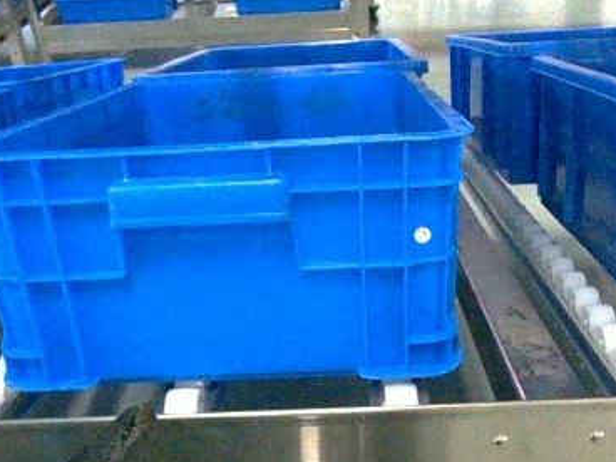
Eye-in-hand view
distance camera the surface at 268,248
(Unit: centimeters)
Around 40.6 centimeters
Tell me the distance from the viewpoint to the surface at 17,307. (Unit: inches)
Around 17.1 inches
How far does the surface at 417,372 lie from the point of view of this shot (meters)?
Around 0.434 meters
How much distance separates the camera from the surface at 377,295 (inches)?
Around 16.5 inches
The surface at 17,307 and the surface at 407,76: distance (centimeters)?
Around 46.0 centimeters
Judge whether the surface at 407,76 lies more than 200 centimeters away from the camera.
No
